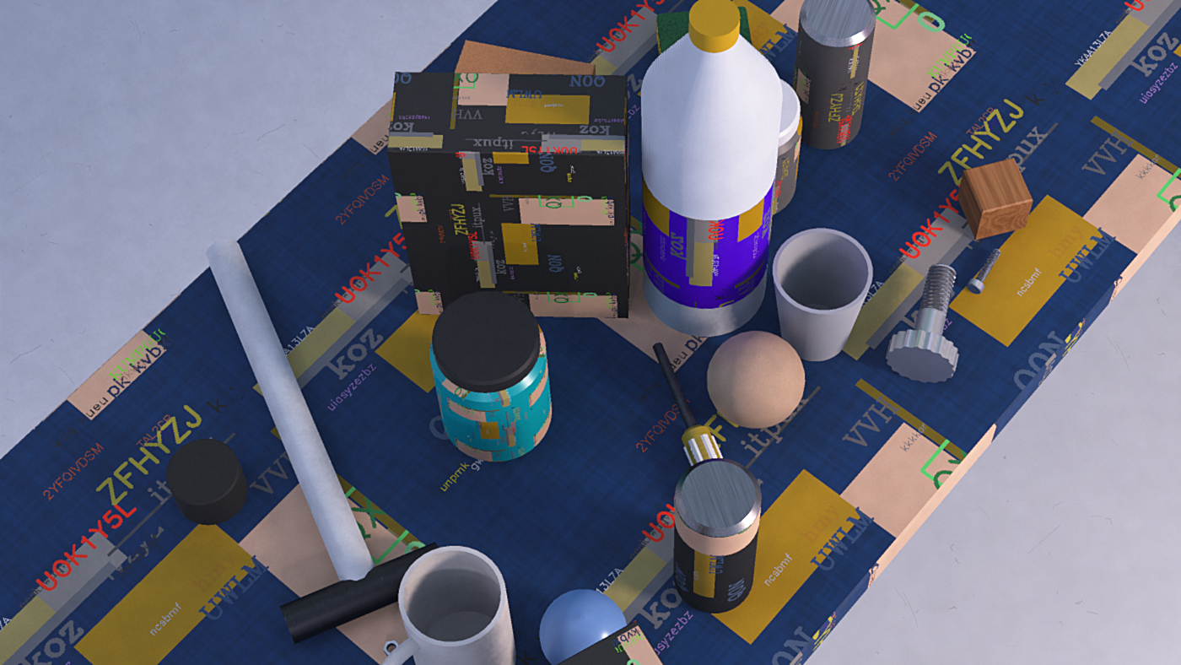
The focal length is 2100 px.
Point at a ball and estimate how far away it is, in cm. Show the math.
Location: (756, 380)
Opposite edges: (707, 379), (804, 379)
Size in the image = 804 - 707 = 97 px
Real size ~ 6.5 cm
Distance from the camera = focal length * real size / size in the image = 2100 * 6.5 / 97 = 140.7 cm
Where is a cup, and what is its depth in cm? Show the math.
Location: (822, 285)
Opposite edges: (791, 344), (839, 231)
Size in the image = sqrt((839 - 791)**2 + (344 - 231)**2) = 123 px
Real size ~ 8.6 cm
Distance from the camera = focal length * real size / size in the image = 2100 * 8.6 / 123 = 146.8 cm
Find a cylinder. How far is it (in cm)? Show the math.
Location: (207, 481)
Opposite edges: (189, 443), (225, 520)
Size in the image = sqrt((225 - 189)**2 + (520 - 443)**2) = 85 px
Real size ~ 5.7 cm
Distance from the camera = focal length * real size / size in the image = 2100 * 5.7 / 85 = 140.8 cm
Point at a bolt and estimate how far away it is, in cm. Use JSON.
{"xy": [978, 282], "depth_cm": 148.9}
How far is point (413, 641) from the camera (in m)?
1.28
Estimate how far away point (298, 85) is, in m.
2.41
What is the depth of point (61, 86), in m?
2.42
